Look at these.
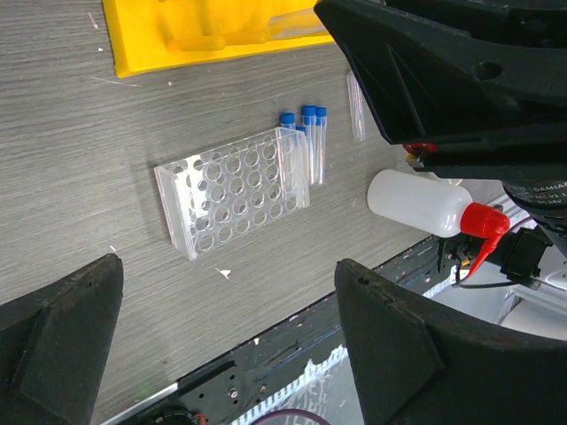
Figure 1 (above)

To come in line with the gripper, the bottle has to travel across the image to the left.
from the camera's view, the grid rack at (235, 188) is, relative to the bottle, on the left.
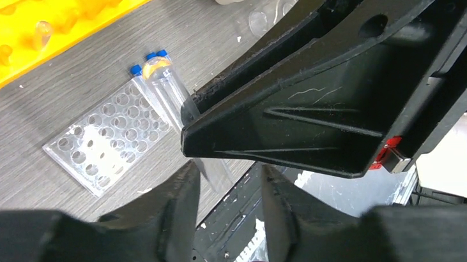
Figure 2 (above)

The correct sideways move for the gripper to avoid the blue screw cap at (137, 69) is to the right.
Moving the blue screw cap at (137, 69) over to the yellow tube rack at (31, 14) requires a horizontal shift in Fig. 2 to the left.
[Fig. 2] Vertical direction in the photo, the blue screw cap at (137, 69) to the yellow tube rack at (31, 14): up.
